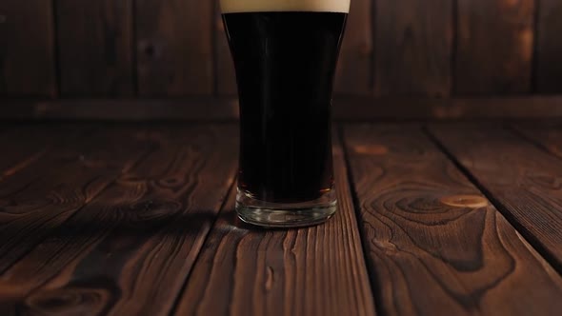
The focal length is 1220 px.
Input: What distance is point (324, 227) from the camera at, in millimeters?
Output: 763
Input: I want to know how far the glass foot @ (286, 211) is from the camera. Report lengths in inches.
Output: 29.9
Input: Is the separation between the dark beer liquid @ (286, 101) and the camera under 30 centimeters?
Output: Nope
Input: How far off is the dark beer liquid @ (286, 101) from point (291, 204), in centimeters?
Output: 6.4
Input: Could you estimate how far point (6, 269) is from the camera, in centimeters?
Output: 68.3
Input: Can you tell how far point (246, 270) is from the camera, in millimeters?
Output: 680
